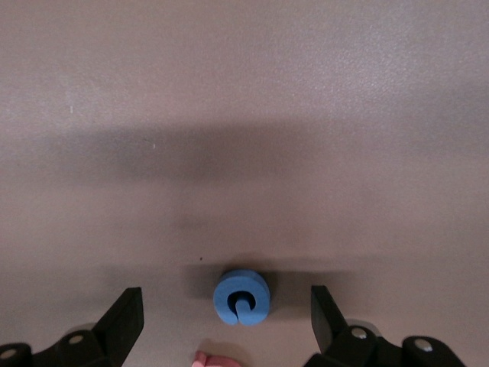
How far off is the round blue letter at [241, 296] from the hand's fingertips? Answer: 0.009m.
